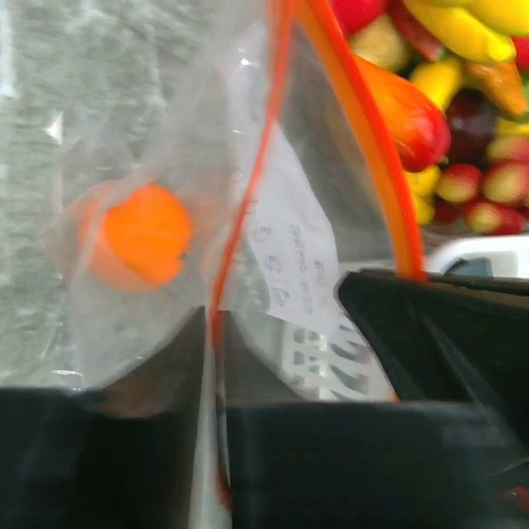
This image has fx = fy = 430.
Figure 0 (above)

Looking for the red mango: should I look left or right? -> right
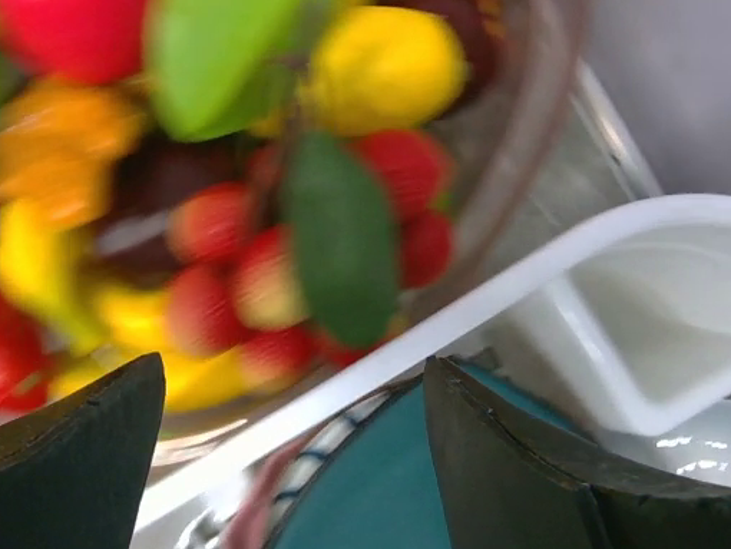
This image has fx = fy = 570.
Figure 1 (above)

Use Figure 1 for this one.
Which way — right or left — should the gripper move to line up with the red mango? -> left
